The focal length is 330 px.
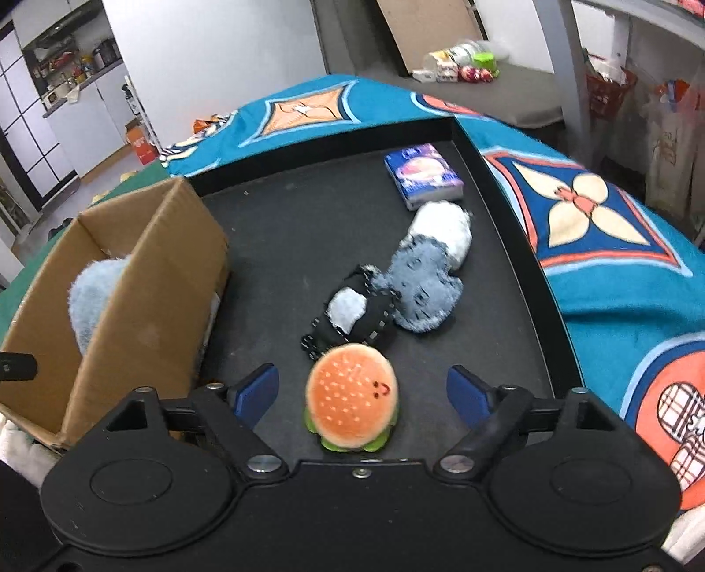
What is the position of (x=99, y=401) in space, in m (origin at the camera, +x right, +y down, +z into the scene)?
(-0.121, 0.052, 0.109)

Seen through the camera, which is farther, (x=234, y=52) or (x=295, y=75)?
(x=295, y=75)

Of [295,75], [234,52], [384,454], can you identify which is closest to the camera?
[384,454]

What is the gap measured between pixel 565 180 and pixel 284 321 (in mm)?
276

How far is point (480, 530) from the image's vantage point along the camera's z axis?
0.04 m

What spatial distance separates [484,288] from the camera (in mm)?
206

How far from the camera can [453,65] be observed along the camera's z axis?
51.5 centimetres

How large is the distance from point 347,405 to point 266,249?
0.16 meters

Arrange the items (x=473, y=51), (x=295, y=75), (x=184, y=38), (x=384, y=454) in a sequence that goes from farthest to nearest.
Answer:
1. (x=295, y=75)
2. (x=184, y=38)
3. (x=473, y=51)
4. (x=384, y=454)

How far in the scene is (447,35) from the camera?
1.953ft

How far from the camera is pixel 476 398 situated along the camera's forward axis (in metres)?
0.10

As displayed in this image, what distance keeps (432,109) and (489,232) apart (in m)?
0.24

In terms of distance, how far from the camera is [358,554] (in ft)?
0.12

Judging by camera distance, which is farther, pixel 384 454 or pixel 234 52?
pixel 234 52

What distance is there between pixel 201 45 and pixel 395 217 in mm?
1375

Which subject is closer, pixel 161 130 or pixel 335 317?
pixel 335 317

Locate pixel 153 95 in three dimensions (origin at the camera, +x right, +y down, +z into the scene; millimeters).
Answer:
(-878, -820, 993)

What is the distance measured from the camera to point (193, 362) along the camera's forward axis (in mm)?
184

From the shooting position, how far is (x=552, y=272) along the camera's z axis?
20.7 cm

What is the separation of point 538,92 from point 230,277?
0.62m

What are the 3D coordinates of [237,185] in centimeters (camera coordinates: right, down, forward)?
(-14.1, -11.9, 34.0)

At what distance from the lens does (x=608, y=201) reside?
23.2 cm
